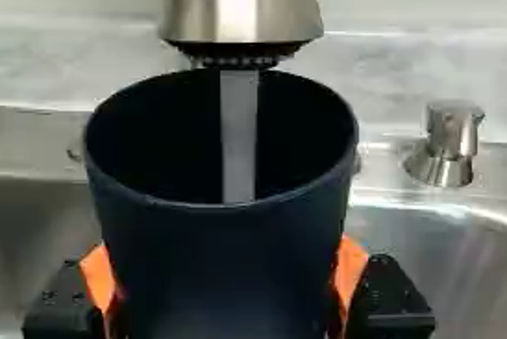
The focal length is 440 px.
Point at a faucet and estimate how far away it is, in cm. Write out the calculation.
Pixel: (441, 160)
Edge pixels: (435, 186), (451, 98)
Span in the image = √((451 - 435)² + (186 - 98)²) = 89 px
Real span ≈ 7.0 cm
Distance = focal length × real span / span in the image = 440 × 7.0 / 89 = 34.6 cm
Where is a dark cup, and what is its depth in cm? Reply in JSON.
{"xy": [224, 282], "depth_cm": 10.2}
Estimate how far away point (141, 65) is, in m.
0.449
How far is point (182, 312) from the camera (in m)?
0.111
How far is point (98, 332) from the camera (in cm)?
13.1
